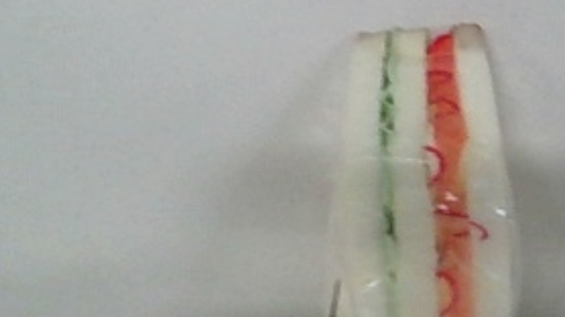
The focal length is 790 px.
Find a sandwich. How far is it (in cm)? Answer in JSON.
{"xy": [419, 240], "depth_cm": 23.4}
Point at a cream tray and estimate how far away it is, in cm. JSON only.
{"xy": [47, 141], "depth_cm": 29.7}
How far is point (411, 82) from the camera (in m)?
0.267
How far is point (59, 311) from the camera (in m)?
0.306
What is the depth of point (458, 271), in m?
0.233
